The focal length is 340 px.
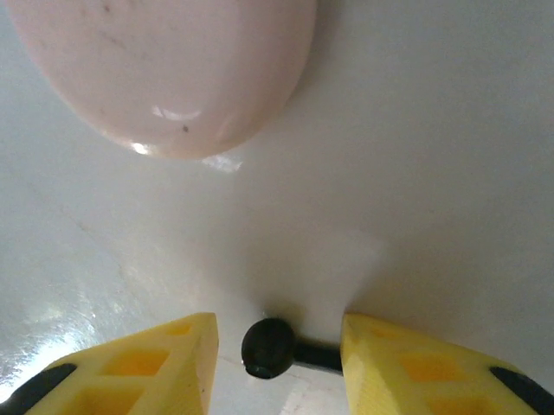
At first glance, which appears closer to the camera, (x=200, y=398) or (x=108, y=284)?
(x=200, y=398)

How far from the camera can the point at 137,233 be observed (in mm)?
100

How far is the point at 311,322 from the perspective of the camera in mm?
96

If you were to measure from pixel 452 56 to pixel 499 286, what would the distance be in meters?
0.048

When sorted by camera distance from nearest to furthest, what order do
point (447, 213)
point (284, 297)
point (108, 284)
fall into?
point (447, 213) → point (284, 297) → point (108, 284)

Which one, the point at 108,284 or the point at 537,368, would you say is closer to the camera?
the point at 537,368

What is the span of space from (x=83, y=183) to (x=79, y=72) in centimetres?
5.1

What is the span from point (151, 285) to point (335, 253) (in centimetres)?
6.5

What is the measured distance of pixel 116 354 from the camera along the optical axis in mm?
68

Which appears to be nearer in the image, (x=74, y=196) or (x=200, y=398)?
(x=200, y=398)

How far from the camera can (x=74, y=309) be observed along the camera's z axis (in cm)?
14.1

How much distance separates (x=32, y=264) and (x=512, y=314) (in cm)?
15.8

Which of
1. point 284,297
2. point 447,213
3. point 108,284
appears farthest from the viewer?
point 108,284

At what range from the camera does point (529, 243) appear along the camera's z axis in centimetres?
6.3

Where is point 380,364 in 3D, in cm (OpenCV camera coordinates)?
(2.0, 3.0, 6.4)

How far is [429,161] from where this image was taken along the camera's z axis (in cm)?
6.1

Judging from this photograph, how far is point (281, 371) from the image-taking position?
91mm

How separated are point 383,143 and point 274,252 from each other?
3.8 centimetres

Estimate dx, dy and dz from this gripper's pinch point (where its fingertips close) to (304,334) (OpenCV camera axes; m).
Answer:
(0.007, 0.003, 0.005)

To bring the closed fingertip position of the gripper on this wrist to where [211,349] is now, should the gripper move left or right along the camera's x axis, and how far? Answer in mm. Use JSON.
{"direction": "left", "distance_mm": 18}

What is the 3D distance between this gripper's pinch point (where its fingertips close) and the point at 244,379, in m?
0.044

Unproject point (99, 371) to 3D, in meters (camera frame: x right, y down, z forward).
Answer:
(-0.032, 0.030, 0.062)

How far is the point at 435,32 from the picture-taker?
2.01 inches

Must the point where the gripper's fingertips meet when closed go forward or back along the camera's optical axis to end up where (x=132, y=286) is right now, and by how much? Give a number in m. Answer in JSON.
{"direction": "forward", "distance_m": 0.022}

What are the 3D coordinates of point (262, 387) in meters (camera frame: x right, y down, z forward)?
(-0.005, 0.066, 0.123)

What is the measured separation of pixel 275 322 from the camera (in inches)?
3.75

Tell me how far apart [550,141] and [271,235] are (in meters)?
0.056
